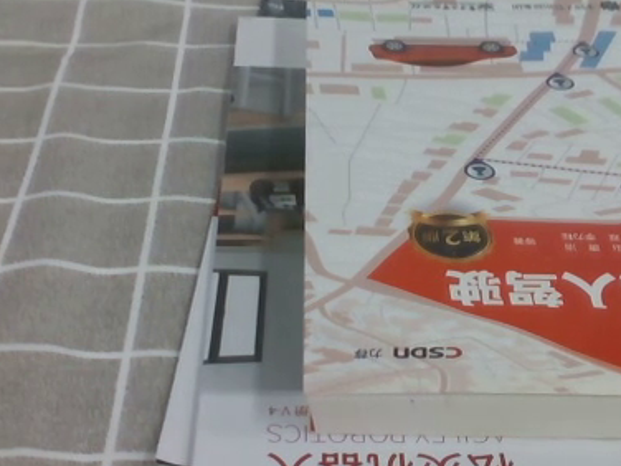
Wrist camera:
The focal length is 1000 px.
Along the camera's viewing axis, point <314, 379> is 26.6 cm out.
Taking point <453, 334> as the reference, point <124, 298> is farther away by 5.7 cm.
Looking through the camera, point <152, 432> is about 28.9 cm away.
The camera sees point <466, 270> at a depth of 30.1 cm.
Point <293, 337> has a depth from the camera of 30.6 cm.
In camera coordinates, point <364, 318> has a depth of 28.6 cm.
